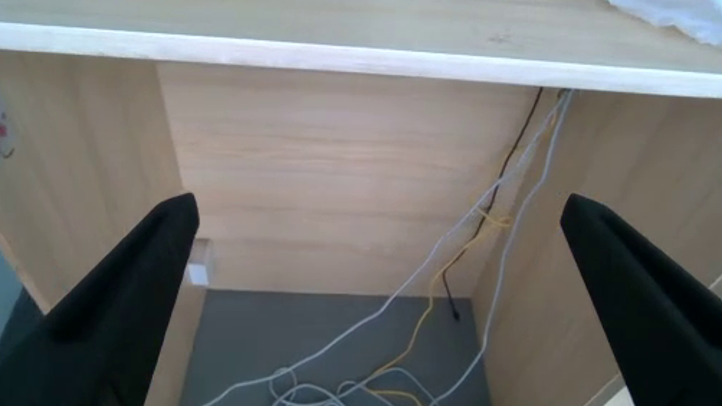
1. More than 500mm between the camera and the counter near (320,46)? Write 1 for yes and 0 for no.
0
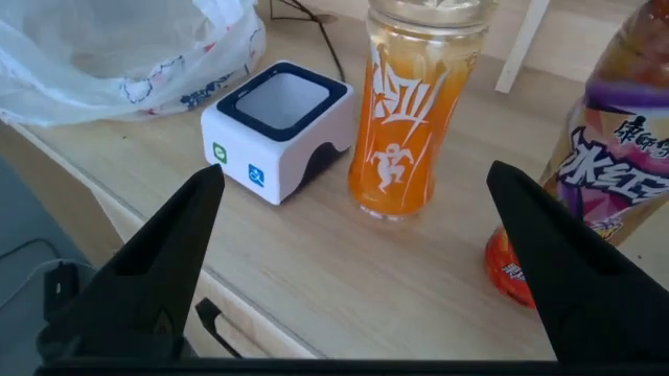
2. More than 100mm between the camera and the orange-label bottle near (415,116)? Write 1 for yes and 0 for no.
1
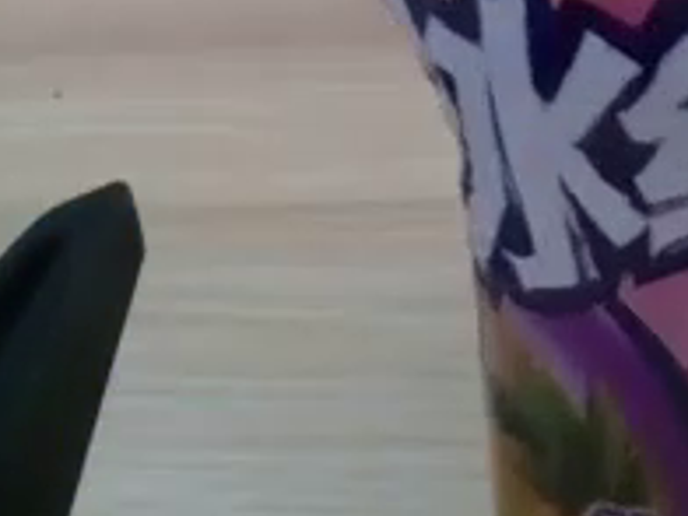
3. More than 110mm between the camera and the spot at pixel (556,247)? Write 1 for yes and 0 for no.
0
